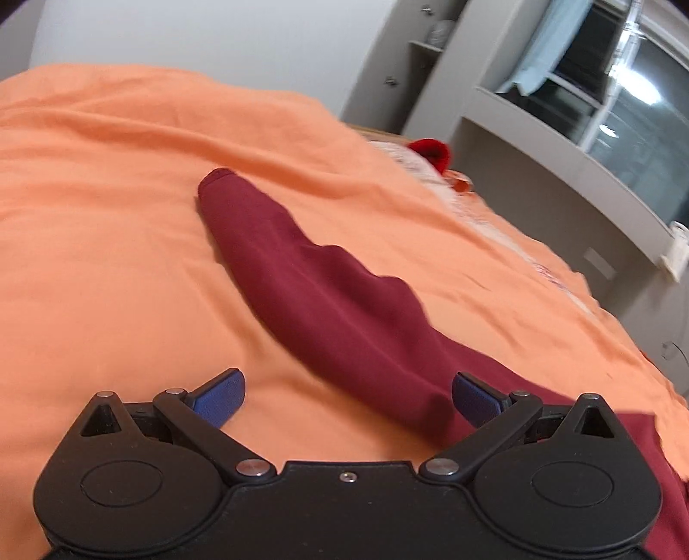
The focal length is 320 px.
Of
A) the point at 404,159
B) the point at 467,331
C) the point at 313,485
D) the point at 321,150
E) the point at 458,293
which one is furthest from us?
the point at 404,159

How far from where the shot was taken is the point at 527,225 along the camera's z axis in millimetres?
1910

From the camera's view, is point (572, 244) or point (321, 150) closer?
point (321, 150)

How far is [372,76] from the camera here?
61.22 inches

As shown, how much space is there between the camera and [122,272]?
0.455ft

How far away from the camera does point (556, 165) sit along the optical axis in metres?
1.305

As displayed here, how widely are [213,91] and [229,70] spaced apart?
1.064 m

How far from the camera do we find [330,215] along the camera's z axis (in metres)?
0.325

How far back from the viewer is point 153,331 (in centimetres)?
13.0

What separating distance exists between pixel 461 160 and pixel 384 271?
6.347ft

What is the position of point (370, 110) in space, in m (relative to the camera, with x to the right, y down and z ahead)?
(0.116, -1.158, 1.766)

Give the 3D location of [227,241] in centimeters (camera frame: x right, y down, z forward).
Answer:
(-8.4, -3.9, 20.7)

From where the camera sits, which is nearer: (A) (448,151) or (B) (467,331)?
(B) (467,331)

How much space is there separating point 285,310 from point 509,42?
2.022 m

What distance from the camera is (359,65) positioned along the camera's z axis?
1.449 m

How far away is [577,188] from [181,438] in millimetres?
1782

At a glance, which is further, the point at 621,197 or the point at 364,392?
the point at 621,197

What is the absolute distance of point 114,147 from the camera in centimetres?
20.4

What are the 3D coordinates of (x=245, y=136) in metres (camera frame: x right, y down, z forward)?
(-0.117, -0.180, 0.317)

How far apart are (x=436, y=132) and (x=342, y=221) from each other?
1.614 metres

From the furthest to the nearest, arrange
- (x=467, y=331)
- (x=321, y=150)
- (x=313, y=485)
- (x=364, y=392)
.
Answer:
(x=321, y=150) > (x=467, y=331) > (x=364, y=392) > (x=313, y=485)

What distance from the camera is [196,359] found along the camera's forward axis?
136mm

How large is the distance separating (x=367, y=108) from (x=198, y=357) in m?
2.000
